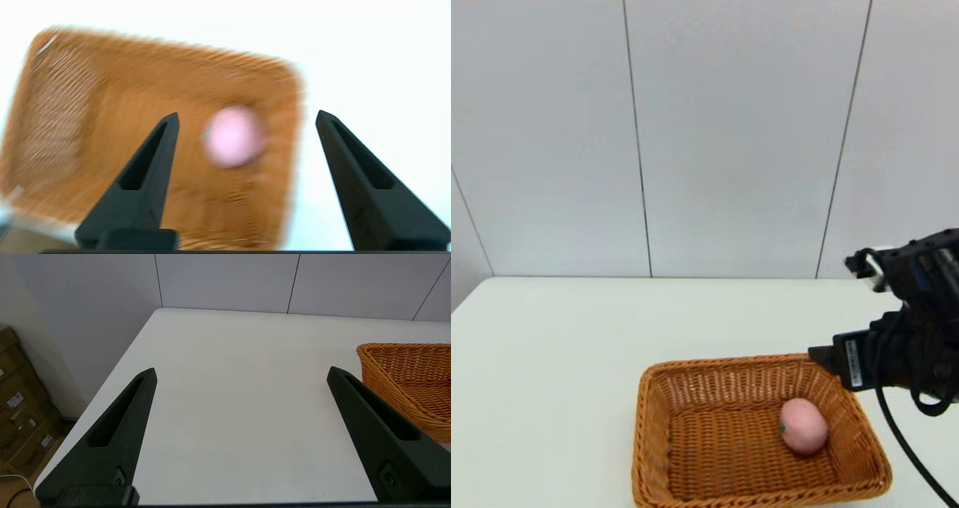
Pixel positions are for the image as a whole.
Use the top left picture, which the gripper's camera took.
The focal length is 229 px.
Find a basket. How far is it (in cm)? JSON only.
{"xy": [106, 123], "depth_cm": 32.8}
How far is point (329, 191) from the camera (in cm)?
29.2
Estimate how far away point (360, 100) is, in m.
0.306
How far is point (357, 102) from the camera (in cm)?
30.6
